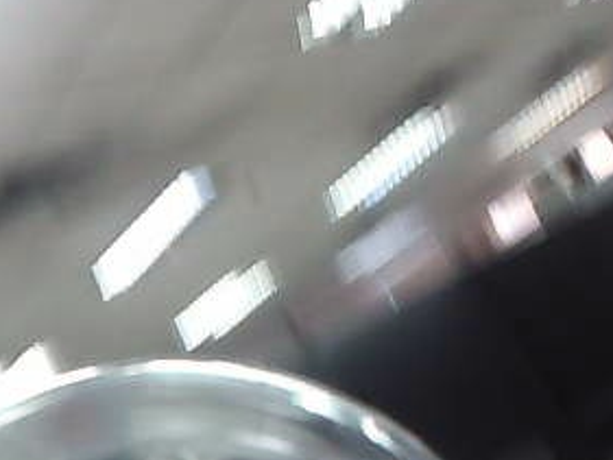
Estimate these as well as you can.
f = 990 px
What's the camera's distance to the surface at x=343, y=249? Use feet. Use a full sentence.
In camera coordinates, the surface at x=343, y=249 has a depth of 17.9 feet.
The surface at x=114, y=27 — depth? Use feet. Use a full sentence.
From the viewpoint of this photo, the surface at x=114, y=27 is 9.4 feet away.
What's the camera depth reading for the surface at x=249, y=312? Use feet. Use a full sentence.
The depth of the surface at x=249, y=312 is 17.3 feet.
